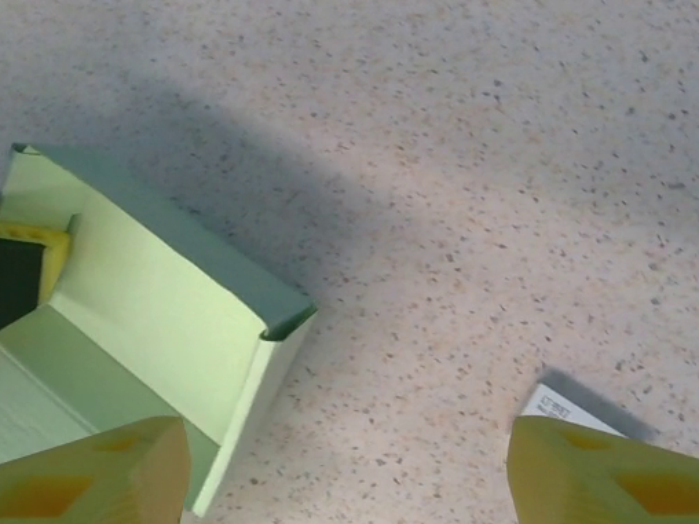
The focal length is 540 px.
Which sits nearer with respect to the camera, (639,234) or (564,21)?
(639,234)

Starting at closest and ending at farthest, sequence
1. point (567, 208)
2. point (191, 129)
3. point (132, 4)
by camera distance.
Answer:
point (567, 208)
point (191, 129)
point (132, 4)

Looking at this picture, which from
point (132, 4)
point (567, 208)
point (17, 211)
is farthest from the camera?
point (132, 4)

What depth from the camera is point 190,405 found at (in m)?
0.278

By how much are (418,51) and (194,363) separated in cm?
22.1

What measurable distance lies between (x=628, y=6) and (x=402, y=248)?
187 millimetres

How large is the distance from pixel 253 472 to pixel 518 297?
17.1cm

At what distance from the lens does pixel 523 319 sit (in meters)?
0.281

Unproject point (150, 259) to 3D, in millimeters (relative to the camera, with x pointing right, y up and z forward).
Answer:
(-100, 1, 268)

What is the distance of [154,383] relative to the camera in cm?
28.4

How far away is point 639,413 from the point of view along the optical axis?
0.262 meters

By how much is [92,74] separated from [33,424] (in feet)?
0.808

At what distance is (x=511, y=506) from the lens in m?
0.266

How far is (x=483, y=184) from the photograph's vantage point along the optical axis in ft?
0.980

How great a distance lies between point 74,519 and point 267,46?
333 millimetres

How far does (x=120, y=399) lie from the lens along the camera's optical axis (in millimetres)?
273

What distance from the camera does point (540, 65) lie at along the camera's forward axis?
304 millimetres

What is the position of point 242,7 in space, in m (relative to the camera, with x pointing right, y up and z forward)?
(-0.072, 0.173, 0.357)

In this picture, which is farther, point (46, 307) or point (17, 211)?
point (46, 307)

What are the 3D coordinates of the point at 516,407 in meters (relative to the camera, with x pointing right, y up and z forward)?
(0.084, -0.073, 0.274)

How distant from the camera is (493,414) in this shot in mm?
276

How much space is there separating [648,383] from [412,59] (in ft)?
0.716

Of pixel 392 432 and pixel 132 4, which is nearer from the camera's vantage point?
pixel 392 432
